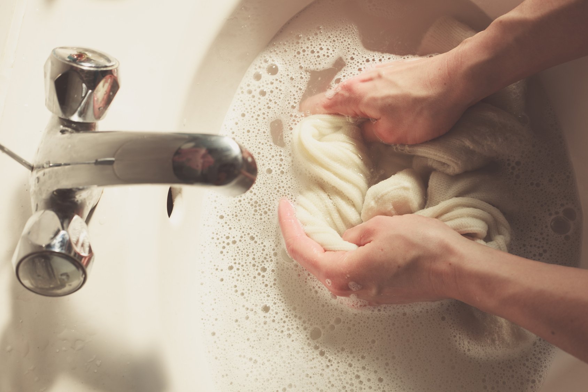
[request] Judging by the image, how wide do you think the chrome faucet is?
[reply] 16.0 cm
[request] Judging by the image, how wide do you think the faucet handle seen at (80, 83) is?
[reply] 5.6 cm
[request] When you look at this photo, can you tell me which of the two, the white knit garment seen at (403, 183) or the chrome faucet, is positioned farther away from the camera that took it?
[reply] The white knit garment
